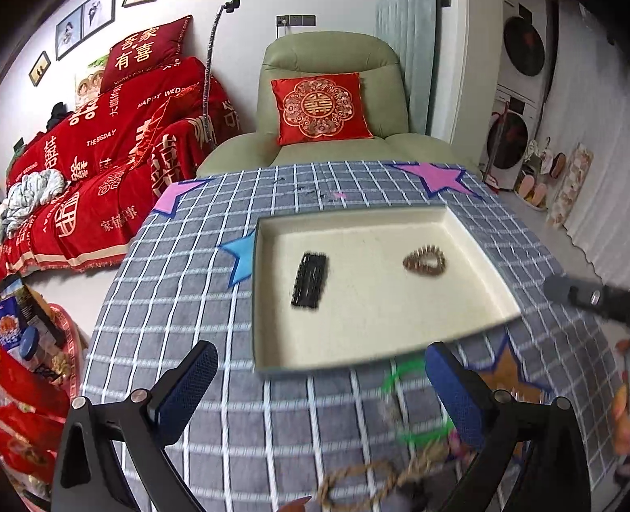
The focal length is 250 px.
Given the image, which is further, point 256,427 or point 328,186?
point 328,186

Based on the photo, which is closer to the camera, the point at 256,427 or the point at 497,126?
the point at 256,427

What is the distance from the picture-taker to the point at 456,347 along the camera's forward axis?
0.703 ft

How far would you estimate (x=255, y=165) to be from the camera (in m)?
0.742

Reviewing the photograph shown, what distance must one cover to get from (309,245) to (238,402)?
0.691ft

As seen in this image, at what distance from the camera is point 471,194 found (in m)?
0.457

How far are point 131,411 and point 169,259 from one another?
31.6 cm

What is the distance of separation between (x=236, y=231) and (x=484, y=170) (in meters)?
1.677

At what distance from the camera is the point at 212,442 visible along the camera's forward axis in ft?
0.510

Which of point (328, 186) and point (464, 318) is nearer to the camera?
point (464, 318)

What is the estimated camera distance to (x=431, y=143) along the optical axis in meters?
0.842

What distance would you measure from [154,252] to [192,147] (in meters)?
0.649

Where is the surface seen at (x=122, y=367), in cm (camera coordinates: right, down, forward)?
(-21.9, 12.1, 19.7)

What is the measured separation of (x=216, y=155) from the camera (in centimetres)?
74.9

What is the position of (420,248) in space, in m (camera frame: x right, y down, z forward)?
(0.133, -0.011, 0.294)

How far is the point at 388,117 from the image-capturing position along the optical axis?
1.064 metres

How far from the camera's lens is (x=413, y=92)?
104.8 centimetres
